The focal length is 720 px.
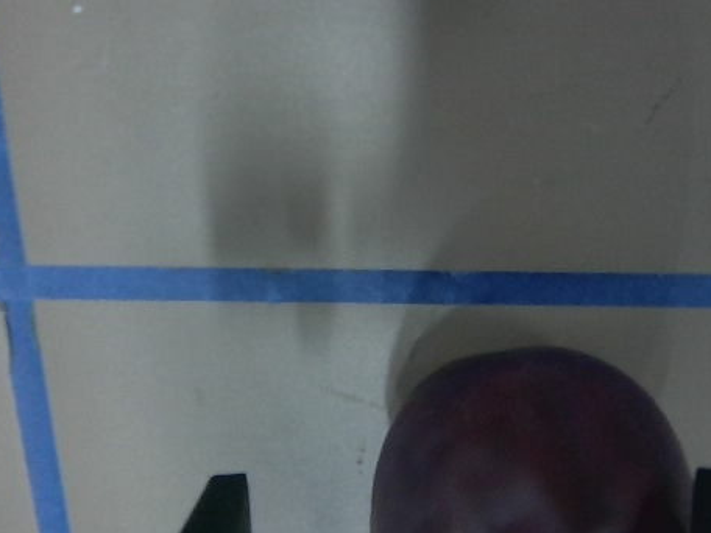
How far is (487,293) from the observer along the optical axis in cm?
18.5

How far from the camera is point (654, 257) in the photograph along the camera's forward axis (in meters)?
0.178

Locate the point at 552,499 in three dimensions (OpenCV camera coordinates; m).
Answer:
(0.040, 0.047, 0.146)

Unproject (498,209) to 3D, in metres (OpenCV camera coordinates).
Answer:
(0.035, -0.014, 0.176)

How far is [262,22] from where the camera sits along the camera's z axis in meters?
0.165

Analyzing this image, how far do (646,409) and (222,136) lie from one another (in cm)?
12.1

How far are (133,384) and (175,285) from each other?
0.032m

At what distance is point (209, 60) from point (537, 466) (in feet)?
0.381

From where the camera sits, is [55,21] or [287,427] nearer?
[55,21]

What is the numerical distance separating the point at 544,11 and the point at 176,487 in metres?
0.162

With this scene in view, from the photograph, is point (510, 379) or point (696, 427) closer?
point (510, 379)

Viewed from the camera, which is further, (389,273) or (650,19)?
(389,273)

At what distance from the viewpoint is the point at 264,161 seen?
17.7 cm

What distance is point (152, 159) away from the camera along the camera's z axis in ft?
0.587

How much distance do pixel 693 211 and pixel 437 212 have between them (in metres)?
0.063

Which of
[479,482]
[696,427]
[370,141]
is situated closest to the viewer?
[479,482]

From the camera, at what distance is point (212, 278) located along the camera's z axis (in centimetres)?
18.9

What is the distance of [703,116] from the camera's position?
16.4cm

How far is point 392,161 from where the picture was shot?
174mm

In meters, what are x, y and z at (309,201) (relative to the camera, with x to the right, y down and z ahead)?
(-0.011, -0.016, 0.180)

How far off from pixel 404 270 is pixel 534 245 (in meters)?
0.033

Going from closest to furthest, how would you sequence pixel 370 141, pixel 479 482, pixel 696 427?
pixel 479 482 → pixel 370 141 → pixel 696 427

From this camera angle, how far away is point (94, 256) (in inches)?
7.46
